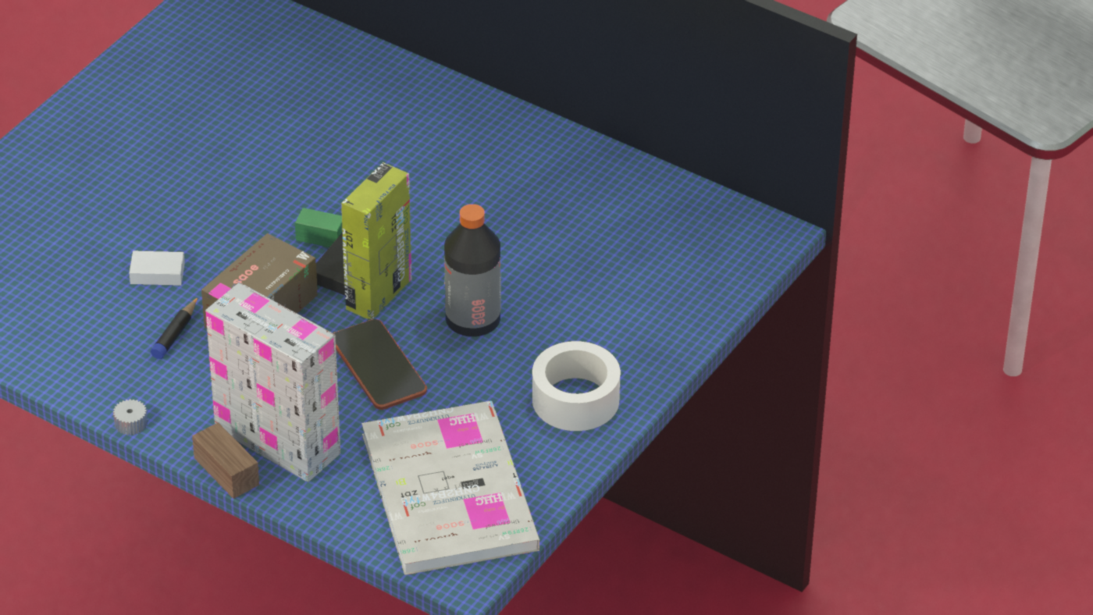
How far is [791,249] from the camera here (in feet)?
14.879

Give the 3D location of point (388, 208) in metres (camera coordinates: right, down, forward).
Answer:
(-0.194, -0.121, 4.352)

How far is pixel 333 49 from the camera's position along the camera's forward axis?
4819 millimetres

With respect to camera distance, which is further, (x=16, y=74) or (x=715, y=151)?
(x=16, y=74)

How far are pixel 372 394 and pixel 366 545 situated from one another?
0.242 m

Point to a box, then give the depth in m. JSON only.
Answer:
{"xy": [157, 268], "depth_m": 4.470}

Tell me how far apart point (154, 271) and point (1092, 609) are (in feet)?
4.776

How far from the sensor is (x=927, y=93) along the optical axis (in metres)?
5.143

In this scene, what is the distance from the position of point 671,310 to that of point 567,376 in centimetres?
17.9

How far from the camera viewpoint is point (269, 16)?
4.869 metres

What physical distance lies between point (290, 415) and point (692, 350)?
0.539m

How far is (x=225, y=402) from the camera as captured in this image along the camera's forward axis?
13.924 feet

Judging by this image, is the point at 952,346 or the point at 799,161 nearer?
the point at 799,161

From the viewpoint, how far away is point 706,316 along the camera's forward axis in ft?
14.579

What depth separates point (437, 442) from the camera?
13.950ft

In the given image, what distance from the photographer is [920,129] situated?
18.914 feet

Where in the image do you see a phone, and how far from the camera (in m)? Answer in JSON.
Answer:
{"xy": [379, 364], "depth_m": 4.364}

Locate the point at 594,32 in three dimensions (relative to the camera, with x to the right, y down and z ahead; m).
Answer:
(0.062, -0.356, 4.588)
